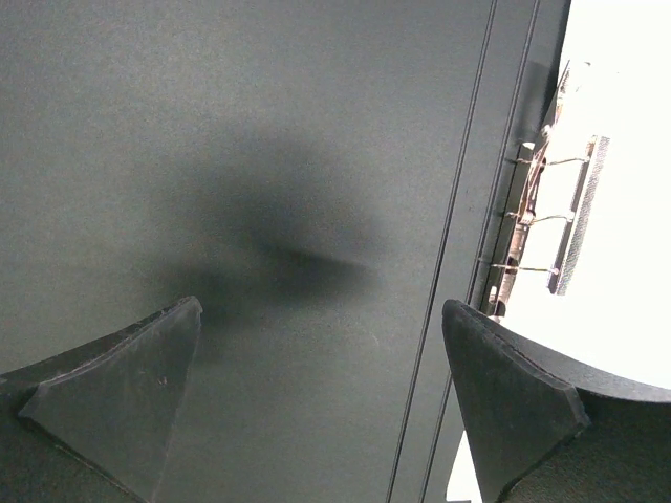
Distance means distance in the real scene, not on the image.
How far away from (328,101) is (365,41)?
0.027 metres

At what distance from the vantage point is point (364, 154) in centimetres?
16.9

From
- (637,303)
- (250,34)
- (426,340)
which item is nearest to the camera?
(250,34)

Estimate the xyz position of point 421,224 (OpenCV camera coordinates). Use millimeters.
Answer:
(37, -14, 182)

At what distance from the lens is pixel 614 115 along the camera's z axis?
0.188 meters

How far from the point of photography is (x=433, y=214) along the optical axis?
0.598 feet

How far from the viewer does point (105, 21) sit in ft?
0.456

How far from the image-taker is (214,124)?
0.506 feet

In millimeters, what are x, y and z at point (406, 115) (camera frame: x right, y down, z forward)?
(28, -58, 169)

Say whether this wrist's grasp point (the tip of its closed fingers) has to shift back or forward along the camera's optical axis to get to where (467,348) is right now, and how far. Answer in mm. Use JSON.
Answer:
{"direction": "back", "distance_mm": 27}

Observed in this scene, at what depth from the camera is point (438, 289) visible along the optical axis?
0.192 meters

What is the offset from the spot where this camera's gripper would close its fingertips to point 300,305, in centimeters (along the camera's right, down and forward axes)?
(-1.0, 0.2, 3.0)

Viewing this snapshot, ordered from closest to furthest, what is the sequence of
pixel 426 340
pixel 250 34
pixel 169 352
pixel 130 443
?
pixel 130 443
pixel 169 352
pixel 250 34
pixel 426 340

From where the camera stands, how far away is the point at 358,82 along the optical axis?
0.532ft

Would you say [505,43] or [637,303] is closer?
[505,43]

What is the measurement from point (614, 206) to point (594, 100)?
0.054 metres

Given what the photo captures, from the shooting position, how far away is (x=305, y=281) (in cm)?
17.7

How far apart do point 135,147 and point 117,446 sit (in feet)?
0.341

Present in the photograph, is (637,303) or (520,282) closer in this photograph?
(520,282)

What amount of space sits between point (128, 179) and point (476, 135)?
143 mm

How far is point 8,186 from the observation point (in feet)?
0.474

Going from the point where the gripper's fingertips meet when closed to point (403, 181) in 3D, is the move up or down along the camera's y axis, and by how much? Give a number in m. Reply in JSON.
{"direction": "up", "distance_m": 0.051}

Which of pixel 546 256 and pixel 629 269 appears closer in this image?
pixel 546 256

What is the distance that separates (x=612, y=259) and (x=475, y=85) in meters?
0.117

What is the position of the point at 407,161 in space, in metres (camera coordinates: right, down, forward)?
(0.029, -0.040, 0.174)

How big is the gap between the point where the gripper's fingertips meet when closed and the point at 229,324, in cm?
4.8
